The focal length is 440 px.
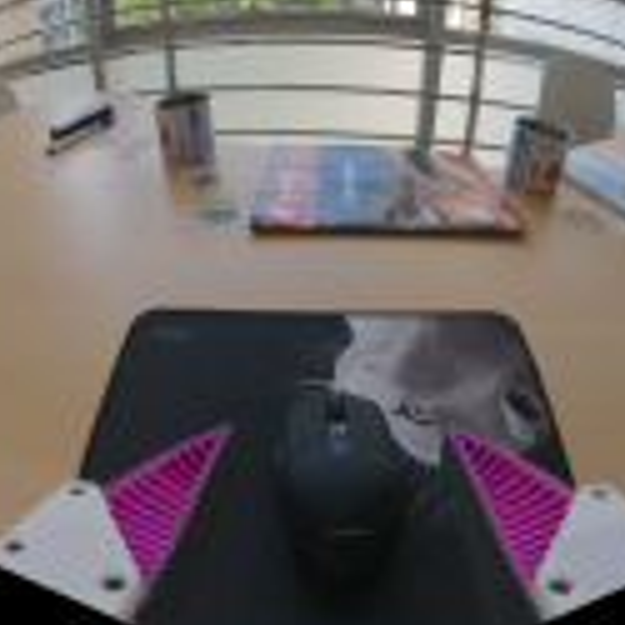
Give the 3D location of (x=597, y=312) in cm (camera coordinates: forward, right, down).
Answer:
(32.6, 24.9, 0.5)

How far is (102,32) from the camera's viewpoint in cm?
154.0

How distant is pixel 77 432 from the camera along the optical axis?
0.831 feet

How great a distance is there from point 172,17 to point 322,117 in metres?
0.813

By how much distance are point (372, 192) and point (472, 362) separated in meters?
0.240

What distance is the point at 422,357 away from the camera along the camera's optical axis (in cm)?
29.7

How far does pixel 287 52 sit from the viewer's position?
1.582 metres

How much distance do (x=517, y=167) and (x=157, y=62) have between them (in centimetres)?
178.3

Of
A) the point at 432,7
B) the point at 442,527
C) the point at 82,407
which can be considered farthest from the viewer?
the point at 432,7

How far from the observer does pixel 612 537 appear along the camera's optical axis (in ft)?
0.242

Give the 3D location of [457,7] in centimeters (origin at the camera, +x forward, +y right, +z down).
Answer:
(135.9, 56.9, -120.5)

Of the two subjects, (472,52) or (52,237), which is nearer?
(52,237)

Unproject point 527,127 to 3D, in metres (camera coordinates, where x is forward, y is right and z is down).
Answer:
(0.433, 0.250, -0.212)

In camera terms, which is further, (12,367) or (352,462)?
(12,367)

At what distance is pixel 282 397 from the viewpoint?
276 millimetres

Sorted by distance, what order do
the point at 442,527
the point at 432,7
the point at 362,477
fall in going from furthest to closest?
1. the point at 432,7
2. the point at 442,527
3. the point at 362,477

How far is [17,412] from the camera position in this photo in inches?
10.19

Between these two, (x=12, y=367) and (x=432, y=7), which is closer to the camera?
(x=12, y=367)

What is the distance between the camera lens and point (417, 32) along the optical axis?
4.892ft

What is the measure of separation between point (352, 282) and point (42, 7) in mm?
2297

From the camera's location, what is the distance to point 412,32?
149.8 centimetres

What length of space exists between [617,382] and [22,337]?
18.93 inches

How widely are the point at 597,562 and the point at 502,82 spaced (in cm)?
193.8
